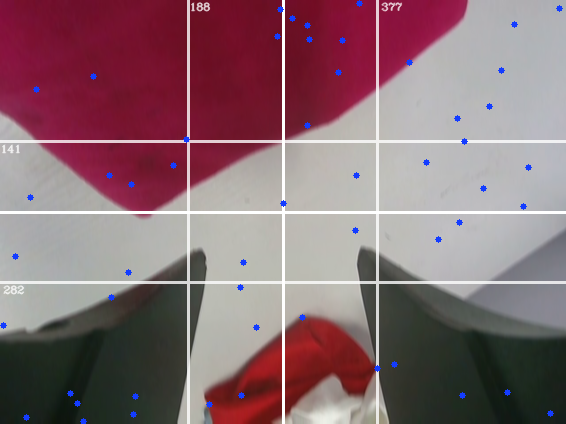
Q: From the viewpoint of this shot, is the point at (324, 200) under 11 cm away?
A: no
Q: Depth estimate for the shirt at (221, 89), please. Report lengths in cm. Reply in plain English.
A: About 13 cm.
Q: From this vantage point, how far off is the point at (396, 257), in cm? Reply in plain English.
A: I'd say 36 cm.
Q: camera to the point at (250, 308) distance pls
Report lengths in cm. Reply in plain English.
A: It's 31 cm away.
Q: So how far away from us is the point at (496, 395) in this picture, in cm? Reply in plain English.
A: Close to 6 cm.
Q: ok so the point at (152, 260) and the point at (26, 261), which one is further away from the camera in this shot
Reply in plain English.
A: The point at (152, 260) is the more distant one.
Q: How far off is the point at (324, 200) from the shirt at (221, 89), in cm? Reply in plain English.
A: Close to 15 cm.
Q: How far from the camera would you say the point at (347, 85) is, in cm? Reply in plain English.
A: Roughly 14 cm from the viewpoint.
